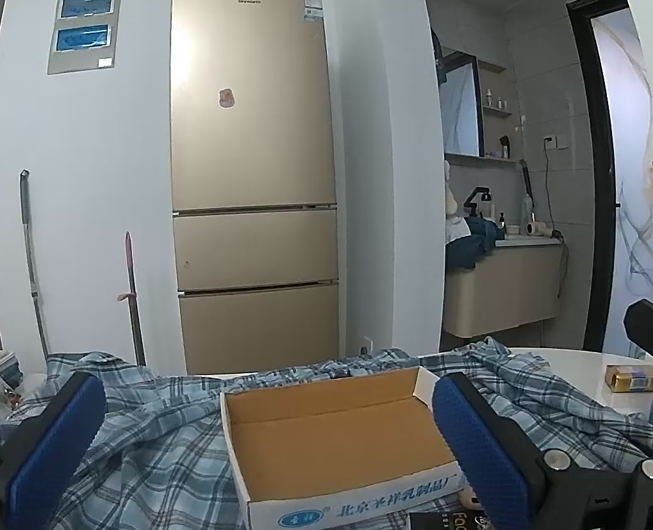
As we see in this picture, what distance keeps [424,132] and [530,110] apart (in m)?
1.156

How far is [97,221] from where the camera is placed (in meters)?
1.461

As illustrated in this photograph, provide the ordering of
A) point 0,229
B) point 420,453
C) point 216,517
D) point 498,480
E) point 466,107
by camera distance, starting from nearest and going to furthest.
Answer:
point 498,480 < point 216,517 < point 420,453 < point 0,229 < point 466,107

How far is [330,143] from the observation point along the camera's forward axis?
1.241 meters

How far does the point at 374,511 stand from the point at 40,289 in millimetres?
1729

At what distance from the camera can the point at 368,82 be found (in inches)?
59.26

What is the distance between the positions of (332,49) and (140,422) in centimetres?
185.2

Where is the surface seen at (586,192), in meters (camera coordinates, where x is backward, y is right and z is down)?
(-1.786, 1.433, -0.377)

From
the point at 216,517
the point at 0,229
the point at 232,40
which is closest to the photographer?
the point at 216,517

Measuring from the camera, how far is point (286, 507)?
226 millimetres

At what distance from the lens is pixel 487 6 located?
2.009 metres

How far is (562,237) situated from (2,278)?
2721 mm

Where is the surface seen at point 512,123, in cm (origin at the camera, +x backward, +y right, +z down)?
(-211.3, 116.7, -84.8)

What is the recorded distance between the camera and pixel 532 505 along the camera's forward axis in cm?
6.0

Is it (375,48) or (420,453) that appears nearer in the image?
(420,453)

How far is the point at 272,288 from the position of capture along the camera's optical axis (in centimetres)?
124.0

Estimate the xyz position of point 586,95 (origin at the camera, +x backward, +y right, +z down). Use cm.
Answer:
(-164.8, 144.9, -88.8)

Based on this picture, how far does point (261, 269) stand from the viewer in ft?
4.005

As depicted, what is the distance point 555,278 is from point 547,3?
161.1cm

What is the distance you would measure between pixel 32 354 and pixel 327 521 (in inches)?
70.71

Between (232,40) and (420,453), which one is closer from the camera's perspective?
(420,453)

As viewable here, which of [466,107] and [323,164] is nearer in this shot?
[323,164]

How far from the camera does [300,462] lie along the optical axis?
330 millimetres
